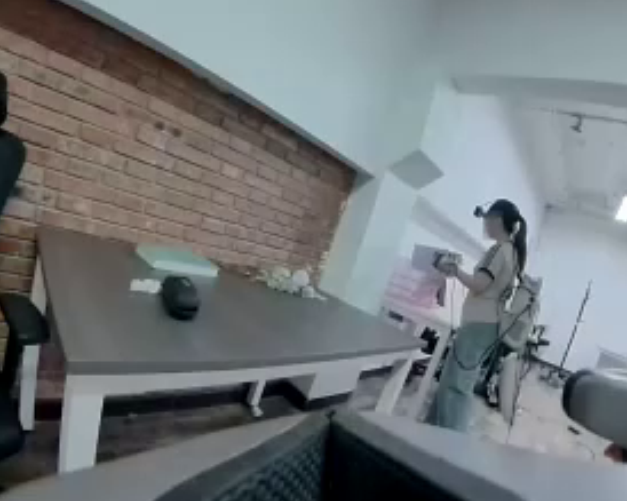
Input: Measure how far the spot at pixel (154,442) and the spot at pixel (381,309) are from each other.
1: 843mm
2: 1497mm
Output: 2
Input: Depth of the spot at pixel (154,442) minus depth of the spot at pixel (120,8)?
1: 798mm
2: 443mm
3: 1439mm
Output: 2
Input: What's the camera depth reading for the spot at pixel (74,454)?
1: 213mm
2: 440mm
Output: 2
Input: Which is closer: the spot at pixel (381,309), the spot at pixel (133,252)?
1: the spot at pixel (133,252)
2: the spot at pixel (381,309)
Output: 1
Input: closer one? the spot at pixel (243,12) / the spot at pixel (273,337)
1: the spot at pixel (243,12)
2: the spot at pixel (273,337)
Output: 2
